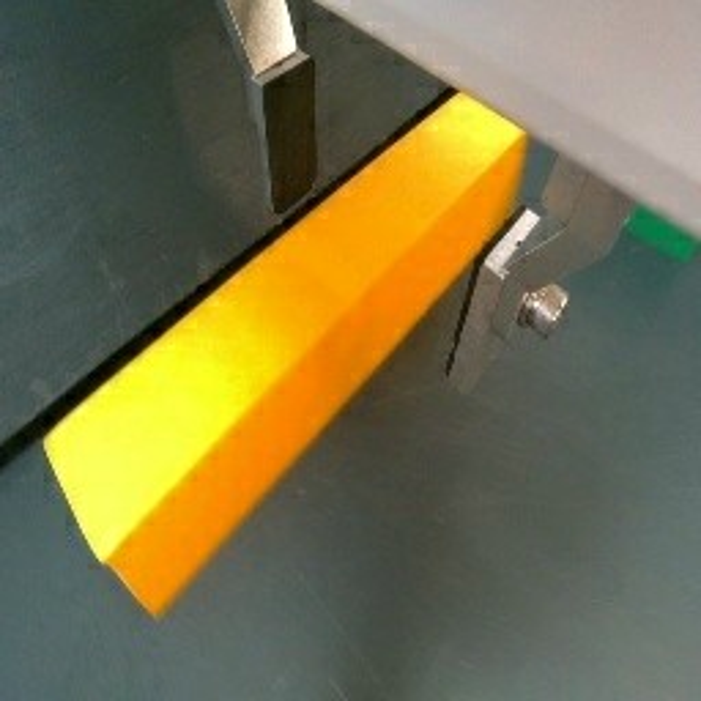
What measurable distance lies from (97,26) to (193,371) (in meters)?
0.12

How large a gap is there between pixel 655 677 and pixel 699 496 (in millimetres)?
50

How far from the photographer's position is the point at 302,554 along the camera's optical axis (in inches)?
5.35

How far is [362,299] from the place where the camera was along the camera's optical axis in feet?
0.46

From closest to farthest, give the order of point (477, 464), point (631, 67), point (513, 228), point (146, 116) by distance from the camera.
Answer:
point (631, 67) → point (513, 228) → point (477, 464) → point (146, 116)

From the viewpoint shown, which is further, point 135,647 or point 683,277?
point 683,277

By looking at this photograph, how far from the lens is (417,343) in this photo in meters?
0.18

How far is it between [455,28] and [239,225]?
0.15 m

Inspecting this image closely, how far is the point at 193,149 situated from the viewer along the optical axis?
0.18 metres

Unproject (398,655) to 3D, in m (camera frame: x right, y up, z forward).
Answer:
(0.016, -0.064, 0.121)

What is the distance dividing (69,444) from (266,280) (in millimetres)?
67

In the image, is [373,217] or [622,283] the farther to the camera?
[622,283]

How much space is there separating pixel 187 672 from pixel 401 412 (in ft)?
0.30

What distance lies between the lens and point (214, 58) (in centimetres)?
19.0

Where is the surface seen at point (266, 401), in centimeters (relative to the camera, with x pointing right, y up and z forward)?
(-2.2, -1.0, 12.4)

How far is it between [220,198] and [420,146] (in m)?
0.09

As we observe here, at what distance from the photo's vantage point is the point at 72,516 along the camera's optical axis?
0.477 ft

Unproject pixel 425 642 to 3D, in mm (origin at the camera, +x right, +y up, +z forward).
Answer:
(24, -62, 122)

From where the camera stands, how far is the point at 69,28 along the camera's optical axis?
0.531ft

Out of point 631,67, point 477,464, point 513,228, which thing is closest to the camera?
point 631,67

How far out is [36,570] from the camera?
13.7cm

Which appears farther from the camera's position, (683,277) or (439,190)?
(683,277)

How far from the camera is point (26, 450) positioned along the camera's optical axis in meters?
0.16
